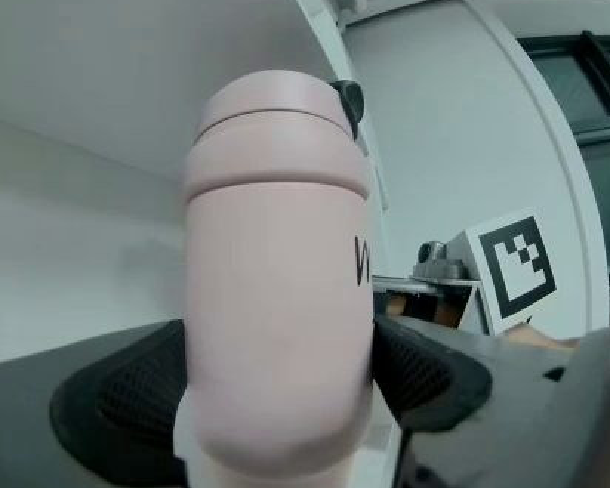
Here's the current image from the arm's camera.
**Where along the depth axis is the spot at (428, 40), counting from the camera?
1: 73.9 centimetres 2: 37.9 centimetres**
1

**From where this photo was taken, how far away is the spot at (364, 15)?
1: 80.2 centimetres 2: 375.4 centimetres 3: 173.5 centimetres**
1

**Along the viewing direction, how far away is the spot at (250, 160)?
1: 6.0 centimetres 2: 13.1 centimetres**
1

**For the log: distance between the spot at (196, 370) and the spot at (268, 145)?
1: 8.1 centimetres 2: 1.1 centimetres 3: 2.1 centimetres 4: 4.1 centimetres**
1

**Say the depth of the spot at (196, 370).
1: 3.9 centimetres 2: 2.2 centimetres 3: 12.8 centimetres 4: 7.1 centimetres**
4

